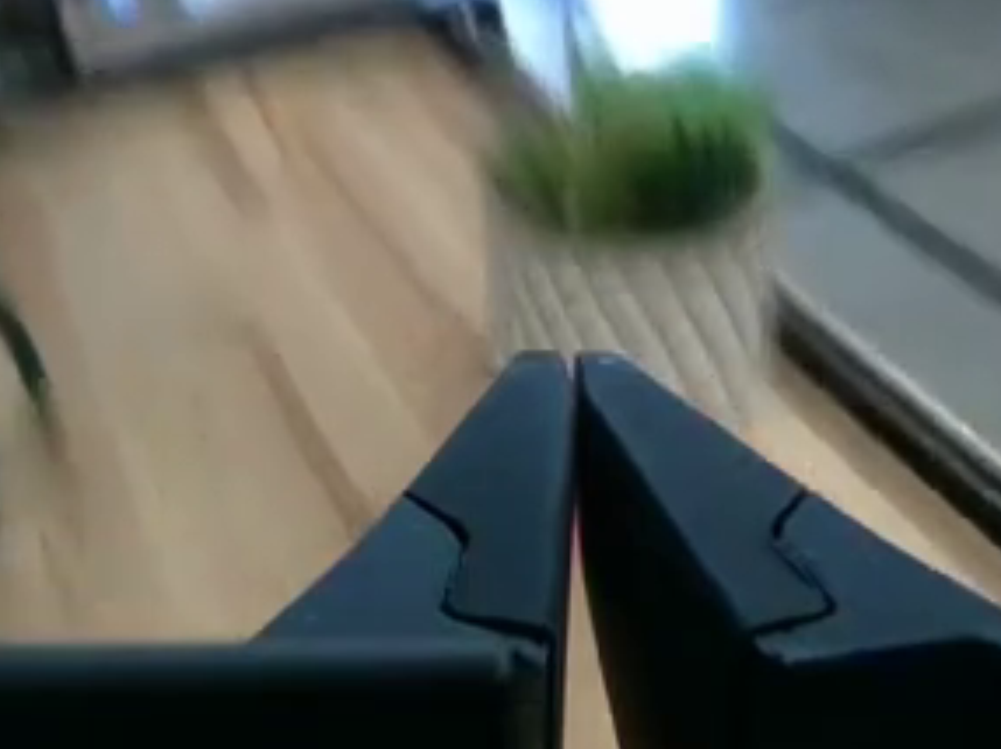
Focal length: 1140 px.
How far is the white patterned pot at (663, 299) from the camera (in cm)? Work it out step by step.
Actual span ≈ 11.9 cm
Opposite edges: (492, 305), (765, 319)
Apparent span = √((765 - 492)² + (319 - 305)²) = 273 px
Depth = focal length × actual span / apparent span = 1140 × 11.9 / 273 = 49.7 cm
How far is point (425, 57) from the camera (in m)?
0.876
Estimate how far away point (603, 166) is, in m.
0.452
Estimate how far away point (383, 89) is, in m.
0.834
